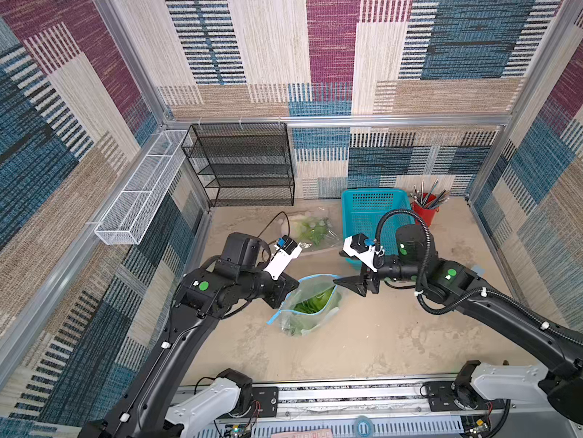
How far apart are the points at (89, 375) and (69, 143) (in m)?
0.531
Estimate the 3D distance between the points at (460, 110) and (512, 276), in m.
0.625
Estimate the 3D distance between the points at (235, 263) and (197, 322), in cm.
11.5
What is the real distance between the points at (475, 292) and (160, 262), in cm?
93.2
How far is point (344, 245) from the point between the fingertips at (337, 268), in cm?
10.9
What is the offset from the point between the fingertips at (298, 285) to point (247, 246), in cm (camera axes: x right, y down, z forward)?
-7.6, -10.6, -16.6
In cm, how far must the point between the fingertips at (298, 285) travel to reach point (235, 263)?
22.0
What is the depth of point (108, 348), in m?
0.710
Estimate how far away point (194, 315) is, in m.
0.425
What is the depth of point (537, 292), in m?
0.891
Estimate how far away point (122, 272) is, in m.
0.759
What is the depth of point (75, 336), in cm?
62.0
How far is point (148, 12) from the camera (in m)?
0.719
